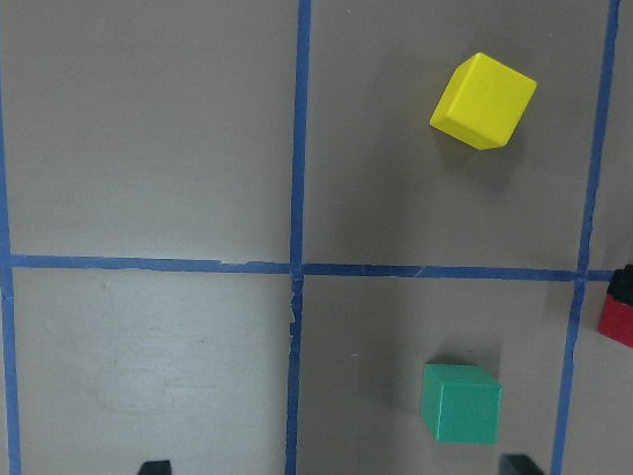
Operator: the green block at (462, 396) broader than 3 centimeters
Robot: yep
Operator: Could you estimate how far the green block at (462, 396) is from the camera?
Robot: 41.8 centimeters
